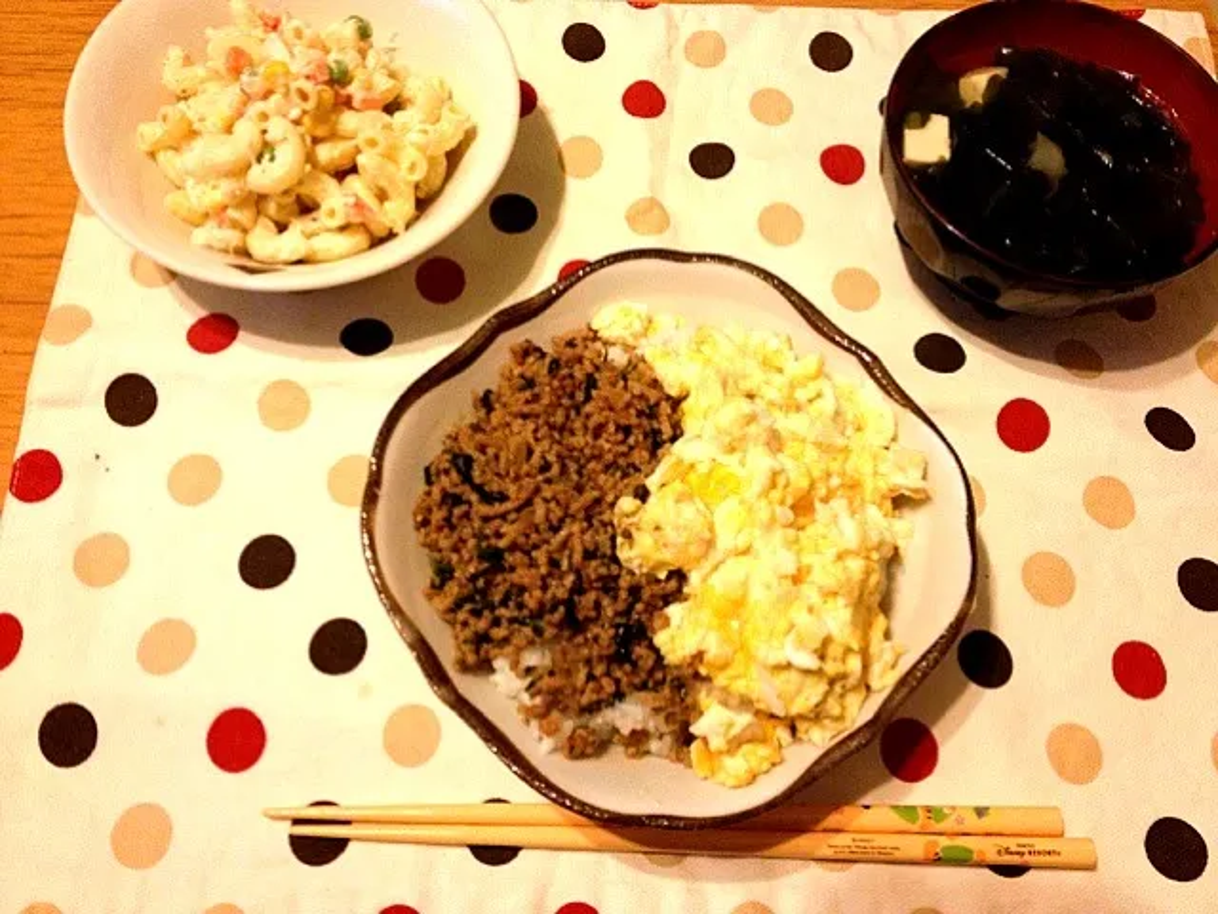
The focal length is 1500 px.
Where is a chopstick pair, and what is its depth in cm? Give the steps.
Position in the image: (739, 838)
Edge pixels: (271, 815), (1093, 844)
Apparent span = √((1093 − 271)² + (844 − 815)²) = 823 px
Real span ≈ 22.8 cm
Depth = focal length × real span / apparent span = 1500 × 22.8 / 823 = 41.6 cm
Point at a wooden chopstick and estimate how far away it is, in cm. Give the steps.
Position in the image: (741, 846)
Edge pixels: (295, 829), (1095, 852)
Apparent span = √((1095 − 295)² + (852 − 829)²) = 800 px
Real span ≈ 22.1 cm
Depth = focal length × real span / apparent span = 1500 × 22.1 / 800 = 41.4 cm
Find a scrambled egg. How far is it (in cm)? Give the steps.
Position in the image: (767, 536)
Edge pixels: (741, 330), (779, 760)
Apparent span = √((779 − 741)² + (760 − 330)²) = 432 px
Real span ≈ 11.8 cm
Depth = focal length × real span / apparent span = 1500 × 11.8 / 432 = 41.0 cm
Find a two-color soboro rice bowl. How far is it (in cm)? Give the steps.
Position in the image: (670, 539)
Edge pixels: (427, 478), (884, 593)
Apparent span = √((884 − 427)² + (593 − 478)²) = 471 px
Real span ≈ 12.9 cm
Depth = focal length × real span / apparent span = 1500 × 12.9 / 471 = 41.1 cm
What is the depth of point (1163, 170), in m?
0.466
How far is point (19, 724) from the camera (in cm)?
42.0
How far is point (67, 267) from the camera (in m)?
0.482
